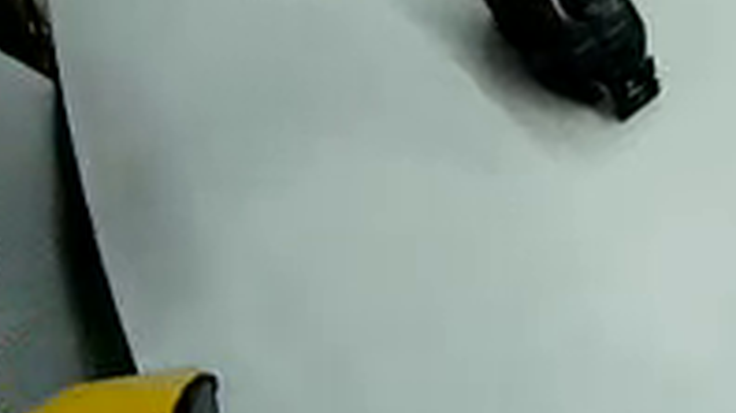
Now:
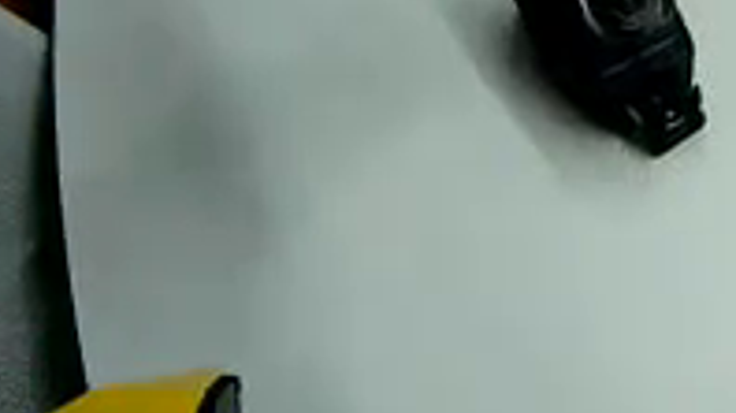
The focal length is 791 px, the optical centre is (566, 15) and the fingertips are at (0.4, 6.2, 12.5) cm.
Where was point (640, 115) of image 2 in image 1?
[605, 87]
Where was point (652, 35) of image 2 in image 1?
[610, 18]
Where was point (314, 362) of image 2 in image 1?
[335, 354]
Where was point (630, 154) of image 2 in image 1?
[599, 122]
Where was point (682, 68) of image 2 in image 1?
[636, 44]
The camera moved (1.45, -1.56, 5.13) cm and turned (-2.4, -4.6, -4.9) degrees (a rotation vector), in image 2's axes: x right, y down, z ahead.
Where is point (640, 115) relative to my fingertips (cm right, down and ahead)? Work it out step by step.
Match in image 1: (605, 87)
Lens distortion: small
With the camera's turn undone = (605, 87) rotated by (2.4, 4.6, 4.9) degrees = (664, 60)
Disparity in y = 60 - 115 = -55 px
Pixels from centre = 60 - 15 = 45 px
Depth = (focal length * move down - pixels from centre * move ahead) / disparity = (791 * (-1.56) - 45 * 5.13) / (-55) = (-1233.96 - 230.85) / (-55) = -1464.81 / (-55) = 26.6 cm
Right of the camera = (x - centre x) * depth / focal length = (640 - 566) * 26.6 / 791 = 2.5 cm
Down from the camera = (y - centre y) * depth / focal length = (115 - 15) * 26.6 / 791 = 3.4 cm
From the fingertips = (right, down, depth) - fingertips = (2.5, 3.4, 26.6) - (0.4, 6.2, 12.5) = (2.1, -2.8, 14.1) cm
Between the fingers? no
